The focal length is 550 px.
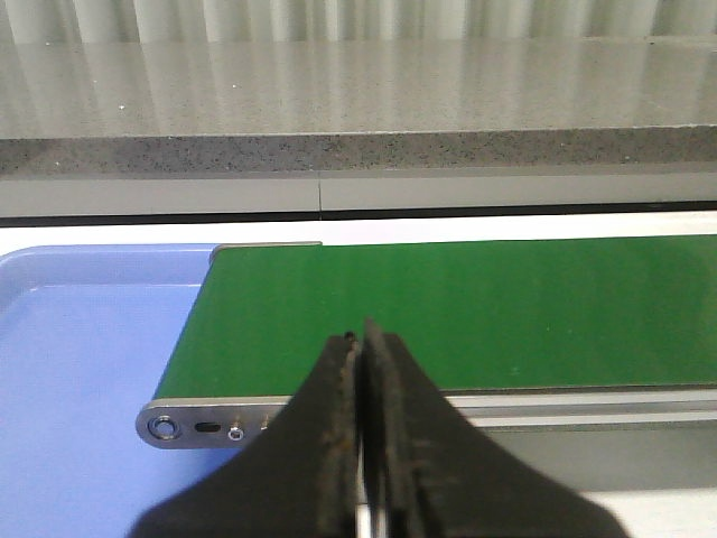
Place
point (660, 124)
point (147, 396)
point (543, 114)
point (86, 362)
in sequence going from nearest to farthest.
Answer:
1. point (147, 396)
2. point (86, 362)
3. point (660, 124)
4. point (543, 114)

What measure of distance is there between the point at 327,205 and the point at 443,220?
0.403ft

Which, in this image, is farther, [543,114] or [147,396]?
[543,114]

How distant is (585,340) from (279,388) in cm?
16.2

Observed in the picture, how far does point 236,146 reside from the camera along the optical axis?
1.777ft

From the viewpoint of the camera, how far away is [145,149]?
0.541m

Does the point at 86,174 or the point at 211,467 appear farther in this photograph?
the point at 86,174

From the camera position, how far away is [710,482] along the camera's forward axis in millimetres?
302

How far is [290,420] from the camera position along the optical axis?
78 millimetres

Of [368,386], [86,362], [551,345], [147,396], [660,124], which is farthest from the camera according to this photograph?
[660,124]

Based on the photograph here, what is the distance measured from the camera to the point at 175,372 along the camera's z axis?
10.98 inches

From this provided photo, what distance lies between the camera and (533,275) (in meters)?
0.352

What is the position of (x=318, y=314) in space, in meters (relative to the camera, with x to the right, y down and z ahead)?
(-0.024, 0.039, 0.320)

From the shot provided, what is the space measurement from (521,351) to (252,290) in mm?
163

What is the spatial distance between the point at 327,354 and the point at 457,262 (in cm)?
27.7

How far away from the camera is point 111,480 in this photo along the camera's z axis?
303 mm

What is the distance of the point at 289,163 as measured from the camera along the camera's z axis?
0.552m

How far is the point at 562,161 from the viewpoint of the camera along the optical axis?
0.556m

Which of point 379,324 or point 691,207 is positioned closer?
point 379,324

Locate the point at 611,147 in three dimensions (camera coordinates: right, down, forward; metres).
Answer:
(0.248, -0.098, 0.549)

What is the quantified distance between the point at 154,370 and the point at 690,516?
328 mm

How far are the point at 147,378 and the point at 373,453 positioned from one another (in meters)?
0.309

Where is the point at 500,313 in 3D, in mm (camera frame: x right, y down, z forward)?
(81, 38, 318)
